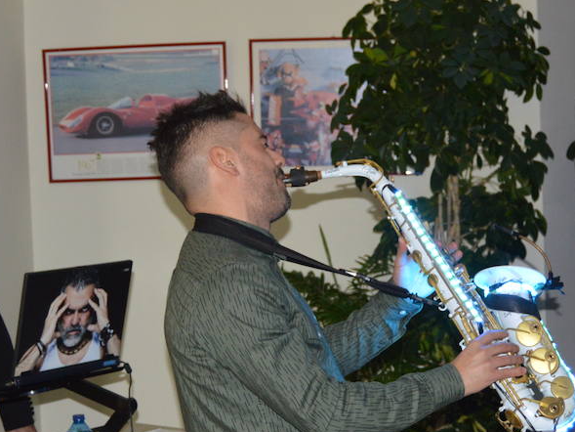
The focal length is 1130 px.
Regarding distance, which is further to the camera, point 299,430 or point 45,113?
point 45,113

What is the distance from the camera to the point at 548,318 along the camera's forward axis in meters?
4.68

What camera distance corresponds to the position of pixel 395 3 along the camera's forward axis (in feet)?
13.7

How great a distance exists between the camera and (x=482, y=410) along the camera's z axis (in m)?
4.13

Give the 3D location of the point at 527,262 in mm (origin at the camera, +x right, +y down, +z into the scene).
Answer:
(959, 185, 4503)

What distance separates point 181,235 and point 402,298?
2.81 m

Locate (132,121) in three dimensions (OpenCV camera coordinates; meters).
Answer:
(-0.70, -0.42, 5.12)

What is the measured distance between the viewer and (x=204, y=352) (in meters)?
2.02

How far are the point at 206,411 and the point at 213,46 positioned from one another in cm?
321

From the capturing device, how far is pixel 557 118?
4.82 metres

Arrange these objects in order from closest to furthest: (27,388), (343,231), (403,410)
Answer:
(403,410)
(27,388)
(343,231)

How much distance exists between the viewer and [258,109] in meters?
5.08

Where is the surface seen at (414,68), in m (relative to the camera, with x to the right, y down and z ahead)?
(0.46, -0.53, 4.12)

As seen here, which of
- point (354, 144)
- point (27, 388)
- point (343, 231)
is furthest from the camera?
point (343, 231)

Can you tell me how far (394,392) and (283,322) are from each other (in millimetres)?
232

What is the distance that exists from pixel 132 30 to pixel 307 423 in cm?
351

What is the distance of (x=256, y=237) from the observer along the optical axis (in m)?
2.10

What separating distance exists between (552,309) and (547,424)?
2375mm

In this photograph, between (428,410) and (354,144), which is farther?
(354,144)

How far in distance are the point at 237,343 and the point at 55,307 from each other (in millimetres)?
1096

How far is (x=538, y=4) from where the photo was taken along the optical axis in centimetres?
464

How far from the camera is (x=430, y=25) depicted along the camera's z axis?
412cm
